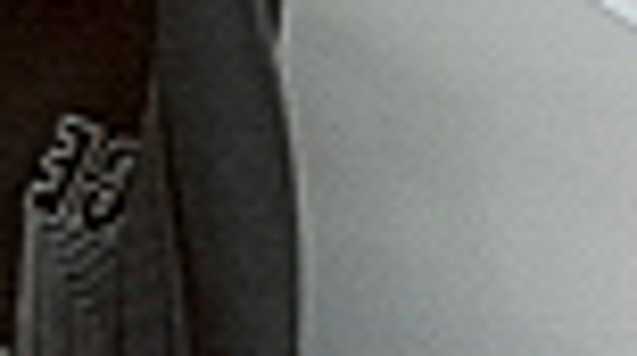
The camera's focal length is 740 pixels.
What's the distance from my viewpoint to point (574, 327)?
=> Maybe 14.2 cm.
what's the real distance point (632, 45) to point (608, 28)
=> It's about 0.7 cm.
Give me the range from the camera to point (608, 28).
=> The camera is 16.0 cm from point (608, 28).
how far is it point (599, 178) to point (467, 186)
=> Around 2.8 cm.
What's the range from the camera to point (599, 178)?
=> 14.9 cm or so.
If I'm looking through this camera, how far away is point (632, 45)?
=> Depth: 15.7 cm.
